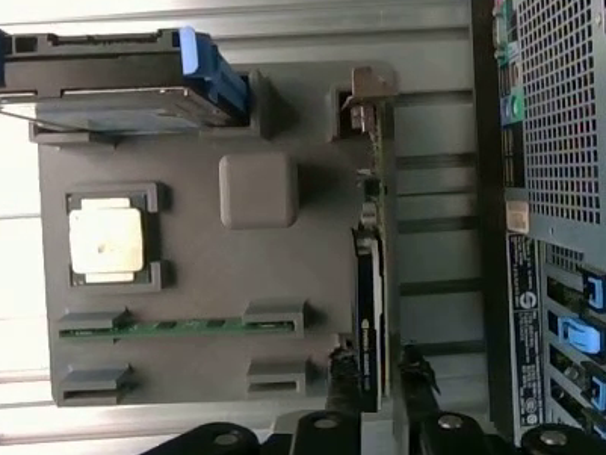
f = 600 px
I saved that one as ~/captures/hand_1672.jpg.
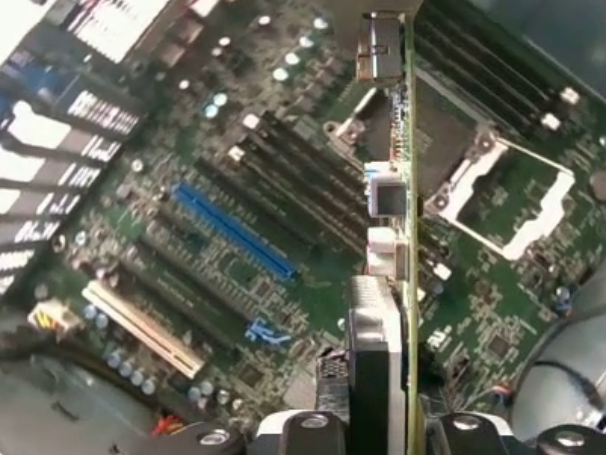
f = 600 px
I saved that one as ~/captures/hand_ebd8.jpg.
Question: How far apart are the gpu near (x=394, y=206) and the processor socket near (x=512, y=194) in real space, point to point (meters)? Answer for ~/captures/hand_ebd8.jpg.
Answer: 0.251 metres

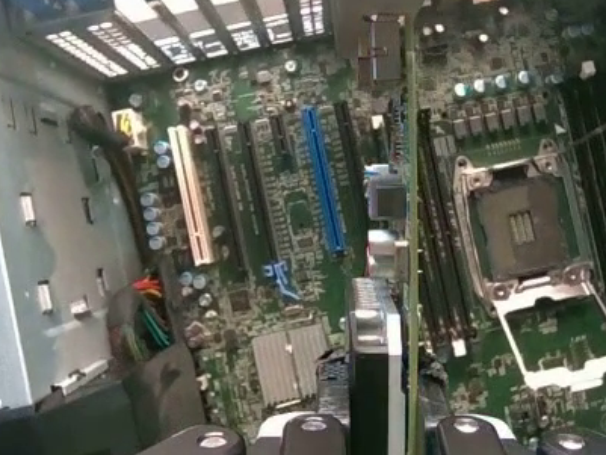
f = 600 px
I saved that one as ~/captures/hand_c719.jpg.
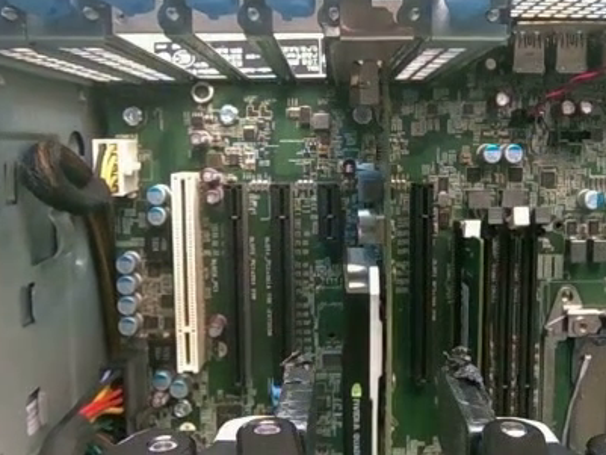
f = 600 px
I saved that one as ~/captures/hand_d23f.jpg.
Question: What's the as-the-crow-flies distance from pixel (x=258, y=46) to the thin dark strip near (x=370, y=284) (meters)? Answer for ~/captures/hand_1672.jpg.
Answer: Looks like 0.171 metres.

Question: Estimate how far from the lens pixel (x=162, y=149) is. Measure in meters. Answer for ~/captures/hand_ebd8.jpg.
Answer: It's 0.385 metres away.

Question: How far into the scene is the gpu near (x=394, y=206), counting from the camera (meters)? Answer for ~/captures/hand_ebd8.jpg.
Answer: The gpu near (x=394, y=206) sits about 0.147 metres away.

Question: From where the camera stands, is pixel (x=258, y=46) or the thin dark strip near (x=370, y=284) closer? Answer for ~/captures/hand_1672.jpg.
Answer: Pretty sure it's the thin dark strip near (x=370, y=284).

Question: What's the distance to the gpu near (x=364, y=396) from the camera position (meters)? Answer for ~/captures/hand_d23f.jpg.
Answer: The depth is 0.204 metres.

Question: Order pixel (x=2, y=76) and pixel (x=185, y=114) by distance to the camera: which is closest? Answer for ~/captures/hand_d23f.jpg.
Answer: Pixel (x=2, y=76) is closer to the camera.

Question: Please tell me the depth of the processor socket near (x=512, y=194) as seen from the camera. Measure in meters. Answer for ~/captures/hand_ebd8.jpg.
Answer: Approximately 0.371 metres.

